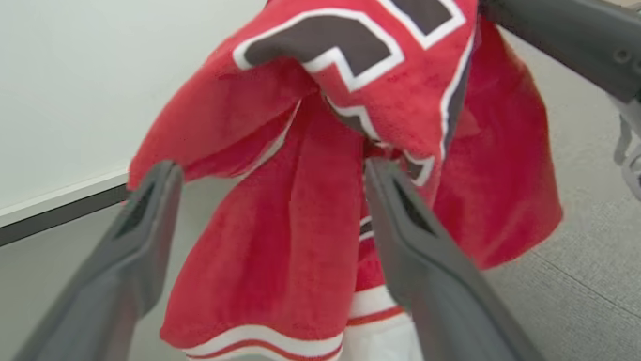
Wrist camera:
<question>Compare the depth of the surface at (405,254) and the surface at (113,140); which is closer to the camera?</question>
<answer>the surface at (405,254)</answer>
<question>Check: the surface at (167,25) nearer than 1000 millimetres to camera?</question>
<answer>yes</answer>
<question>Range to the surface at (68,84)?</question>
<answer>638 millimetres</answer>
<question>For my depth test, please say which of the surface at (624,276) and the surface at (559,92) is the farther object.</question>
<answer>the surface at (559,92)</answer>
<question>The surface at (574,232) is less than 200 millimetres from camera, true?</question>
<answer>no</answer>
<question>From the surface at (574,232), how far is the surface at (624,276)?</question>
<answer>51 millimetres</answer>
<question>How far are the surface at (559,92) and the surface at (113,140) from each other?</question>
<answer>675 millimetres</answer>
